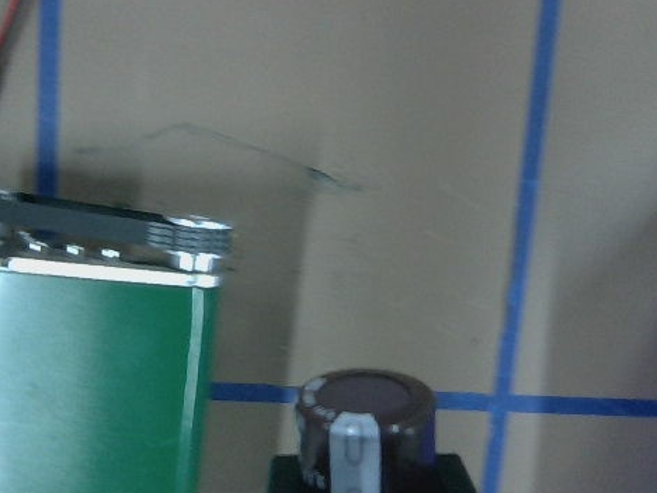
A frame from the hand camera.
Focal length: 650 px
(1) Please tell me the depth of pixel (x=97, y=10) as seen from the camera. [cm]
Solution: 30
(2) How far into the scene is pixel (x=435, y=330), counting from the camera, in cm?
Solution: 33
(3) What depth would a depth sensor at the camera report for pixel (x=10, y=457), in cm?
Solution: 26
(4) For this image, determine the depth of pixel (x=534, y=45). [cm]
Solution: 31
